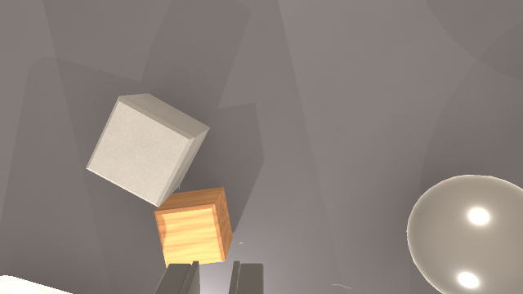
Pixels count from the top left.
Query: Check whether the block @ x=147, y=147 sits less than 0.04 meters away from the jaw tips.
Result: No.
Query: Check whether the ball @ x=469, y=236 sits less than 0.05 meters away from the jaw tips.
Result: No.
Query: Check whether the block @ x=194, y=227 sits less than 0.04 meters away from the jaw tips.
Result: No.
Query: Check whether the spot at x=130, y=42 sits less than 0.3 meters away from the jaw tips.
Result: Yes.
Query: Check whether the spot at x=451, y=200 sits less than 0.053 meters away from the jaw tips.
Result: No.
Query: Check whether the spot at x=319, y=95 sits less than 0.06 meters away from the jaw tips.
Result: No.
